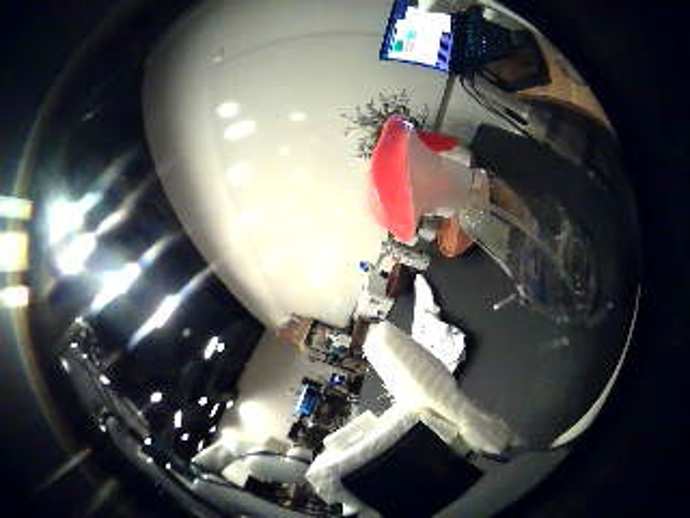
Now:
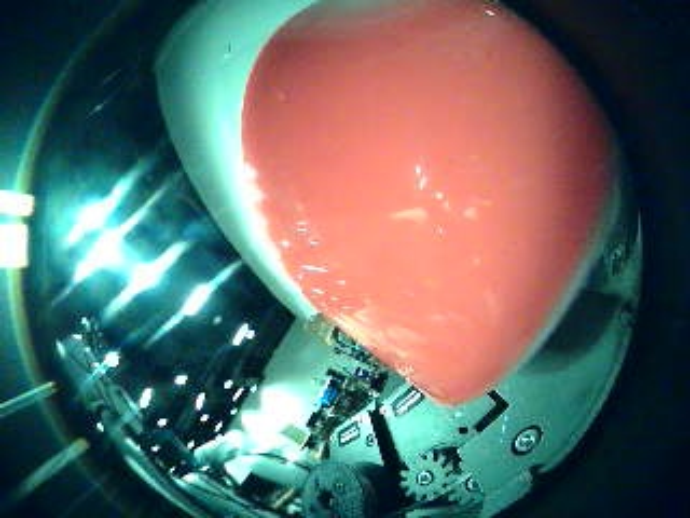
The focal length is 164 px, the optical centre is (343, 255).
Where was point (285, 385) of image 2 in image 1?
[259, 401]
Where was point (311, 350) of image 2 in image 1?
[284, 361]
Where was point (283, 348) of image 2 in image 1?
[255, 361]
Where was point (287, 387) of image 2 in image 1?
[262, 403]
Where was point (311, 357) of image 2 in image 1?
[284, 368]
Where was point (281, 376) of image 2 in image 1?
[255, 390]
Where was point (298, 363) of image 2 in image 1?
[272, 375]
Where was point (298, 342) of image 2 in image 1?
[270, 353]
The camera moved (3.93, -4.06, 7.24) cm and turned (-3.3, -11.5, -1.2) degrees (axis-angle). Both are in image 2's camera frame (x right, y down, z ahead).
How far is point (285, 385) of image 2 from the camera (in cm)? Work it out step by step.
Match in image 1: (259, 401)
Lens distortion: too large to triangulate
Depth by eye ≈ 405.6 cm
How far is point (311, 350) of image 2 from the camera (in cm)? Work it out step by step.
Match in image 1: (284, 361)
Lens distortion: too large to triangulate
Depth by eye ≈ 468.4 cm
